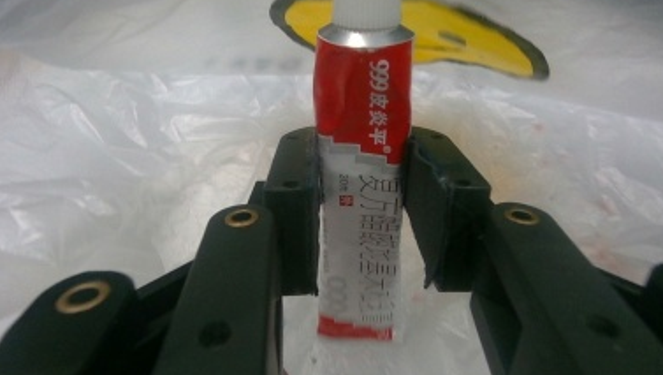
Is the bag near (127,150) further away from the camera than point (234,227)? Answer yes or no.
Yes

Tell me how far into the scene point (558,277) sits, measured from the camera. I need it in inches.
2.3 inches.

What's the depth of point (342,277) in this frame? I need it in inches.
4.7 inches or so.

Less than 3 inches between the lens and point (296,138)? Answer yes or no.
No

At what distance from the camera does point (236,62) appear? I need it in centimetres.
About 24.2 centimetres.

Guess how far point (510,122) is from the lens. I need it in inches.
Estimated at 8.7 inches.

